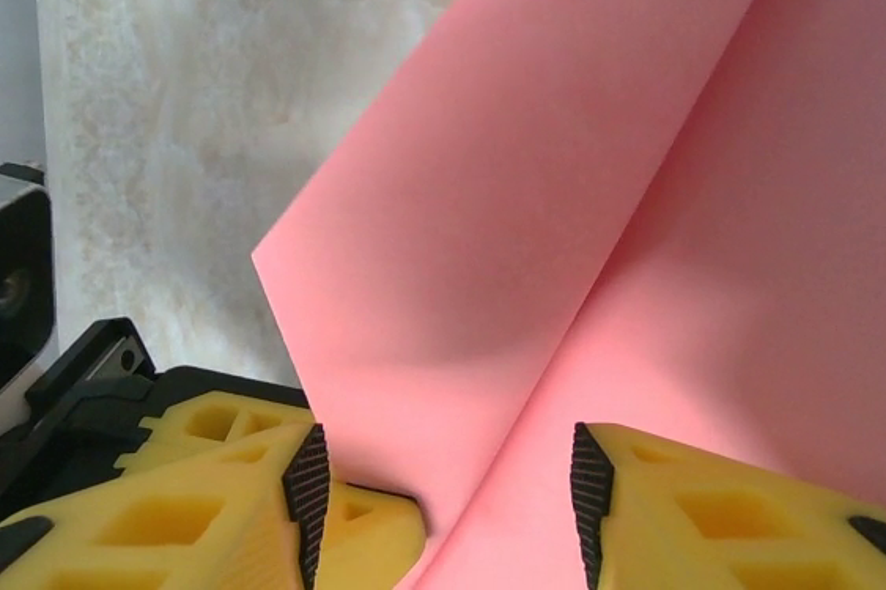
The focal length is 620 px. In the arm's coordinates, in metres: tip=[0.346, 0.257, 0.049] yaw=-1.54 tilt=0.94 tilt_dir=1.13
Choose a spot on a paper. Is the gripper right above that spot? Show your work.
Paper: at (759, 323)
Going straight down, the gripper lands at: (602, 395)
Offset right in the image ≈ 0.029 m
Offset up in the image ≈ 0.018 m
Image right, in the arm's axes = (cos(yaw), sin(yaw)) = (cos(-1.54), sin(-1.54)) = (0.031, -1.000)
Image up, in the arm's axes = (-sin(yaw), cos(yaw)) = (1.000, 0.031)
Move = offset right × image right + offset up × image up = 0.029 × (0.031, -1.000) + 0.018 × (1.000, 0.031) = (0.019, -0.028) m
Goal = tip + move = (0.346, 0.257) + (0.019, -0.028) = (0.365, 0.229) m
Distance to move = √(0.019² + (-0.028)²) = 0.034 m
Lined up (within 0.02 m)? 0.034 ≥ 0.02, so no
